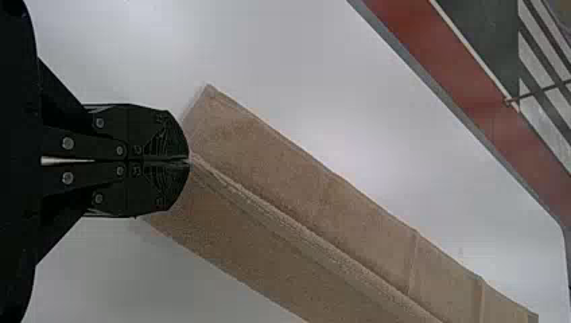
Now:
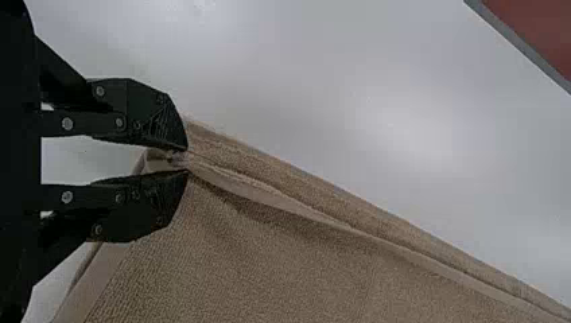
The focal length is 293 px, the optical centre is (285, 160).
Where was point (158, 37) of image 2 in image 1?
[203, 43]
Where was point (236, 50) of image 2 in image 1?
[250, 58]
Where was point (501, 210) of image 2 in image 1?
[412, 182]
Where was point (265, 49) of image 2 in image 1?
[268, 59]
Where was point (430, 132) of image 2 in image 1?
[368, 126]
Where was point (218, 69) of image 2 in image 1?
[240, 68]
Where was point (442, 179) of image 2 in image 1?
[375, 157]
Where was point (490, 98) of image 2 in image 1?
[406, 110]
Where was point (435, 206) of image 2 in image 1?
[371, 173]
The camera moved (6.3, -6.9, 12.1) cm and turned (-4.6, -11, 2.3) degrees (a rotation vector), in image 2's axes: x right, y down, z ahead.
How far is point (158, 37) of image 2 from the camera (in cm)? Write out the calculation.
In image 1: (203, 43)
Lens distortion: small
Corrected for the turn = (203, 43) rotated by (4.6, 11, -2.3) degrees = (254, 22)
Parallax in x = 254 - 158 = 96 px
Pixels from centre = 254 - 285 = -31 px
Depth = (focal length * move right - pixels from centre * move ahead) / parallax = (293 * 6.3 - (-31) * 12.1) / 96 = (1845.9 - (-375.1)) / 96 = 2221 / 96 = 23.1 cm
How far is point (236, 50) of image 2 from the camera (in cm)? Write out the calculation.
In image 1: (250, 58)
Lens distortion: small
Corrected for the turn = (250, 58) rotated by (4.6, 11, -2.3) degrees = (302, 32)
Parallax in x = 302 - 236 = 66 px
Pixels from centre = 302 - 285 = 17 px
Depth = (focal length * move right - pixels from centre * move ahead) / parallax = (293 * 6.3 - 17 * 12.1) / 66 = (1845.9 - 205.7) / 66 = 1640.2 / 66 = 24.9 cm
